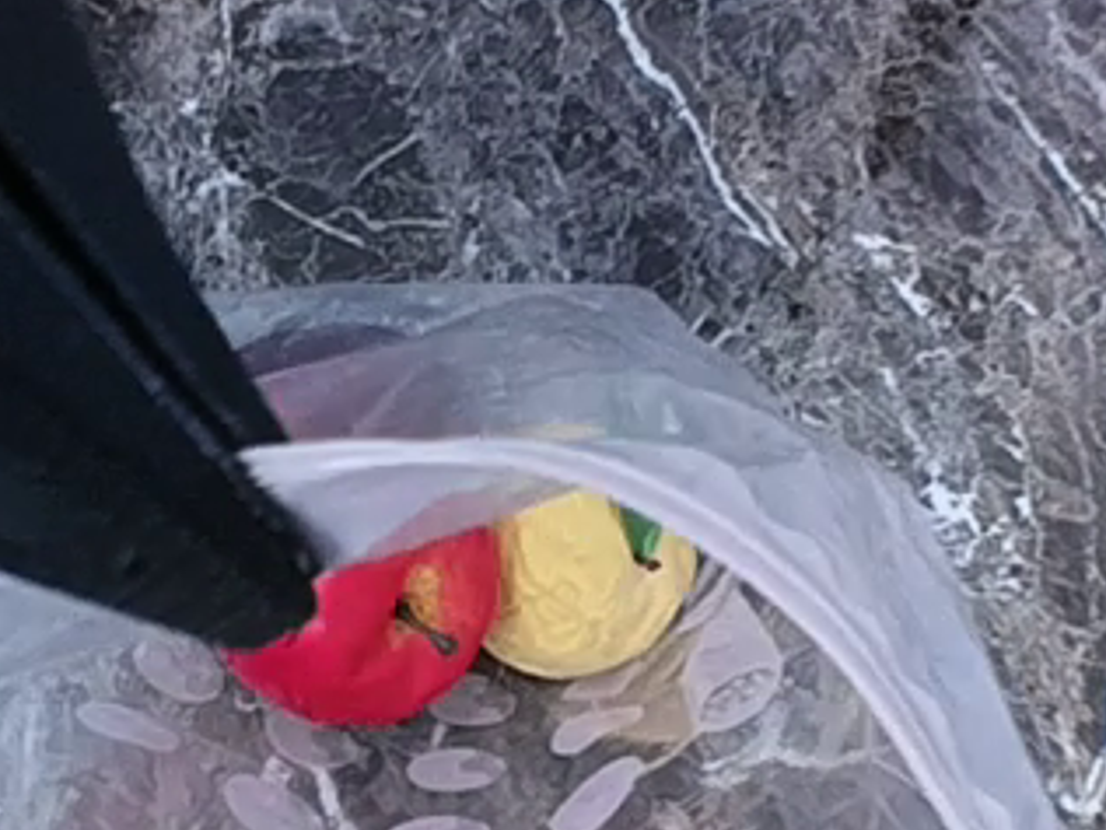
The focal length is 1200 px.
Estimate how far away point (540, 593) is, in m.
0.33
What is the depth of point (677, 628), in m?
0.38
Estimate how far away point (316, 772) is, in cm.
37.4
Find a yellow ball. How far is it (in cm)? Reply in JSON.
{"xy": [582, 604], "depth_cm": 33.4}
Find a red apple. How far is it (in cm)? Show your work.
Position in the image: (397, 628)
Opposite edges: (247, 682), (499, 608)
Apparent size = sqrt((499 - 247)^2 + (682 - 608)^2) = 263 px
True size: about 7.0 cm
Distance = focal length * true size / apparent size = 1200 * 7.0 / 263 = 31.9 cm
